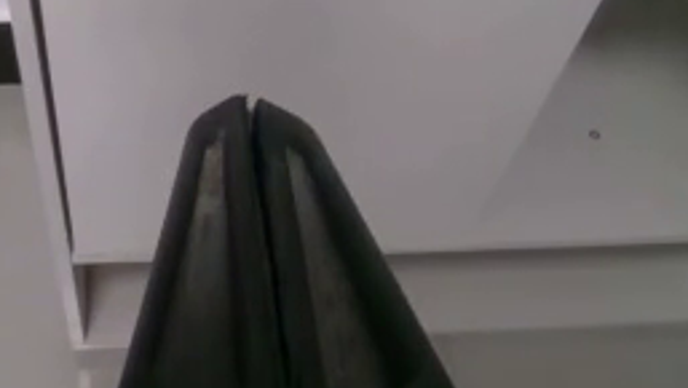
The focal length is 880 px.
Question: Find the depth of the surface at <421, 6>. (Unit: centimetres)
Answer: Close to 36 centimetres.

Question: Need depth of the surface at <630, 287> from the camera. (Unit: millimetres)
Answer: Close to 696 millimetres.

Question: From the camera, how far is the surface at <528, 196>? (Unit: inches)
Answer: Roughly 22 inches from the viewpoint.

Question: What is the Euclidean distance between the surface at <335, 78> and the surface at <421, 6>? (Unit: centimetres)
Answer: The distance is about 5 centimetres.

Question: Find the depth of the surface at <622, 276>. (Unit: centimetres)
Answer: The surface at <622, 276> sits about 70 centimetres away.

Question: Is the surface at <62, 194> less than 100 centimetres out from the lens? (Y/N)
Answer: Y

